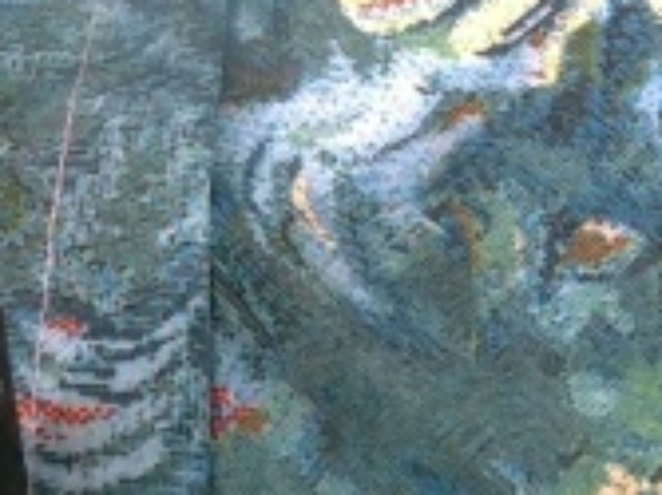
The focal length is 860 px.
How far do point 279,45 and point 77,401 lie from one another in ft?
0.242

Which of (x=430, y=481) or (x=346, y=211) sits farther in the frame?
(x=346, y=211)

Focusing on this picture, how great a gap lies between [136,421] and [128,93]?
6.0cm

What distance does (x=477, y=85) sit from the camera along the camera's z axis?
151 millimetres

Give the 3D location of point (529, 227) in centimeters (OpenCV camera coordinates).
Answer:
(3.1, -0.3, 13.6)

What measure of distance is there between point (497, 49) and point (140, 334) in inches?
3.17

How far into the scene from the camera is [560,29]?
0.156 m

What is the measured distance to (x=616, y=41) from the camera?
0.504ft

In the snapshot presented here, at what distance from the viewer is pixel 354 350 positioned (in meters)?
0.127

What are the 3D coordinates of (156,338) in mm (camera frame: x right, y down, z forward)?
(-26, 14, 128)

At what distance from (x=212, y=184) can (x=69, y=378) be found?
0.124 feet

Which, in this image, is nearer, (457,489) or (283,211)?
(457,489)

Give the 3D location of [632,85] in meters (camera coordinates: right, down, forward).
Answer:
(0.052, -0.028, 0.150)

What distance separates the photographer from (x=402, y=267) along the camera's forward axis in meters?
0.133

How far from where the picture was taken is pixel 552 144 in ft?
0.476

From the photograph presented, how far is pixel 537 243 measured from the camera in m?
0.135

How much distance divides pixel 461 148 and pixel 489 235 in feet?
0.056

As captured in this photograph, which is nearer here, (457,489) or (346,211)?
(457,489)

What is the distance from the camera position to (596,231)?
5.36 inches

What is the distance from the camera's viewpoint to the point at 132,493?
0.116 m
